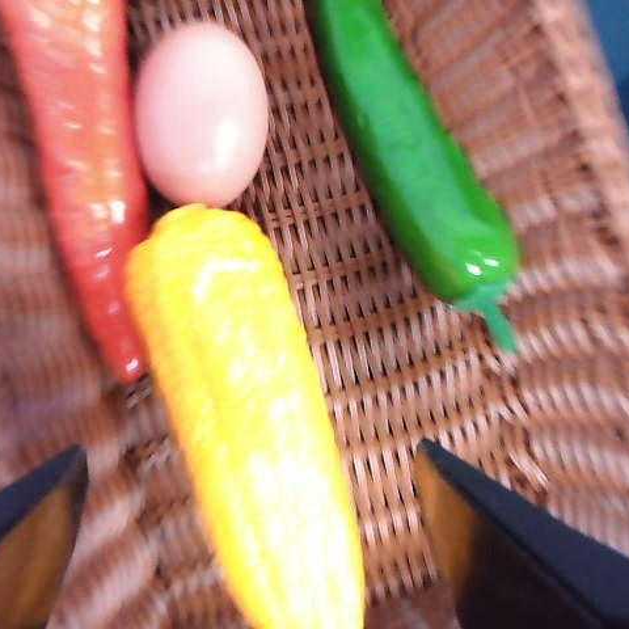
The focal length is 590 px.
Q: If the camera were rotated 180 degrees about its viewing axis, would the green pod appear to the left of the gripper?
A: yes
Q: If fog creeps into the image from the bottom edge, which of the ridged orange-yellow corn or the green pod is swallowed first?
A: the ridged orange-yellow corn
Q: If someone crossed the green pod over to the gripper's opposite side, would it move left or right as seen by the camera?
A: left
Q: Suppose the brown wicker basket at 560,418 gets nudged to the left in the picture; would it end up more centred?
A: yes
